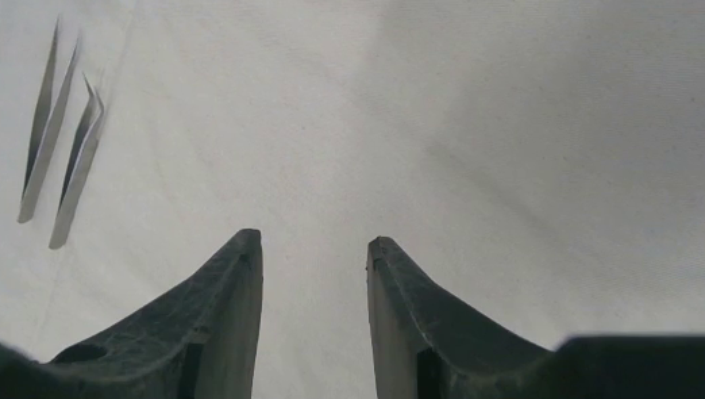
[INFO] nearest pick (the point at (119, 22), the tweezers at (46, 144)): the point at (119, 22)
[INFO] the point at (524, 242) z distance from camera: 213mm
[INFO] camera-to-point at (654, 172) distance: 188mm
